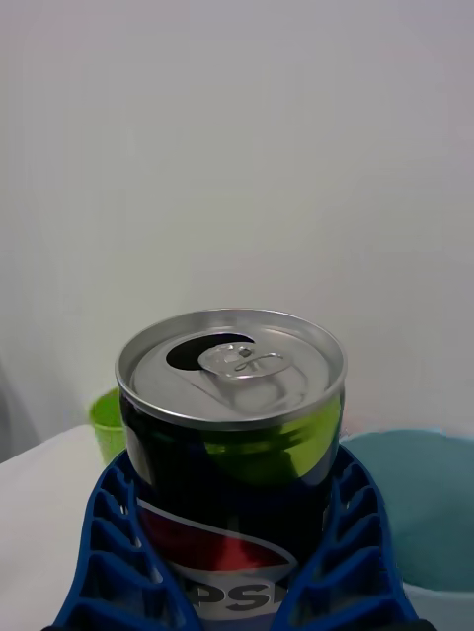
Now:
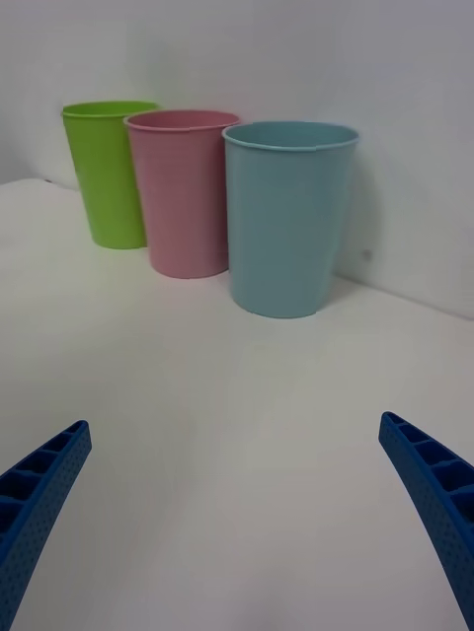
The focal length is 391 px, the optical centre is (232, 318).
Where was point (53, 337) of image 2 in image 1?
out of view
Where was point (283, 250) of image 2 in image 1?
out of view
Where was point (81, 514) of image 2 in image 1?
out of view
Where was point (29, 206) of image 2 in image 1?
[73, 476]
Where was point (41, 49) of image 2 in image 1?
[92, 316]
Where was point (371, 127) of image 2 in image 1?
out of view
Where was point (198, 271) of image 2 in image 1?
out of view
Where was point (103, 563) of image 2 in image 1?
out of view
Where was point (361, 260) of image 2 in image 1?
out of view
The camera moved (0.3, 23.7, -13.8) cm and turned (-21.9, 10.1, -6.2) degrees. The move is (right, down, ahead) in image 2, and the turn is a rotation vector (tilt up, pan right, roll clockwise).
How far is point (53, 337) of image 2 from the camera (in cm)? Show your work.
In image 1: out of view, so can't triangulate
Depth: about 49.9 cm
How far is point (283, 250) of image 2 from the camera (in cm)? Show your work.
In image 1: out of view, so can't triangulate
Depth: about 47.4 cm
